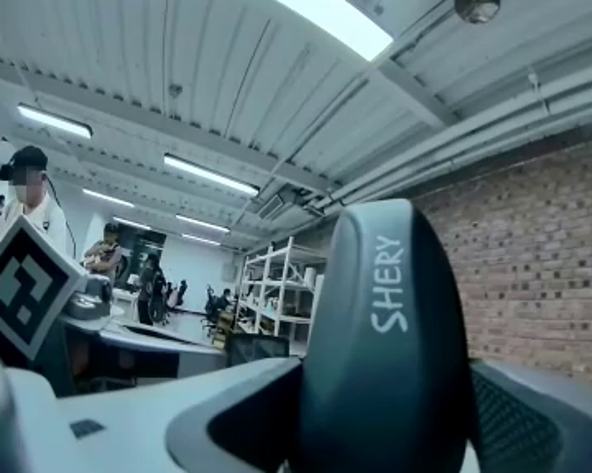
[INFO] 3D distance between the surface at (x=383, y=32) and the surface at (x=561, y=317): 1.768 meters
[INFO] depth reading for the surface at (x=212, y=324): 5.379 meters
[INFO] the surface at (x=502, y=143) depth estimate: 1.230 meters
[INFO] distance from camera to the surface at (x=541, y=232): 0.991 meters
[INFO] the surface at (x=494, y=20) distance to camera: 0.821 meters
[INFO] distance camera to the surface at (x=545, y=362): 0.804 meters
